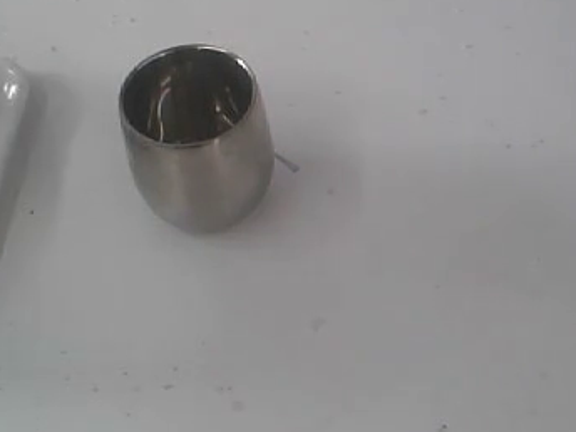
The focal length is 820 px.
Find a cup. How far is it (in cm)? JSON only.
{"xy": [193, 114], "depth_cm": 44.0}
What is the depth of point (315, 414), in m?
0.387
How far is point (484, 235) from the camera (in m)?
0.434
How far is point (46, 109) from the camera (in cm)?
51.1
